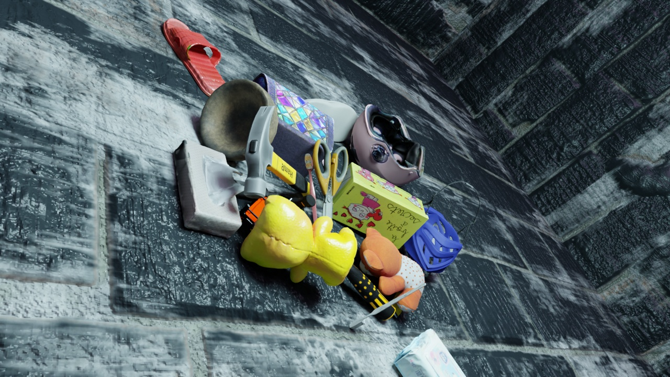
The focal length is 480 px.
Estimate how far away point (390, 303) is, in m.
0.849
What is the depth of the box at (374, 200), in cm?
113.6
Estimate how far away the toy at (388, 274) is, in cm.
104.7
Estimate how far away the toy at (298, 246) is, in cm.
83.0
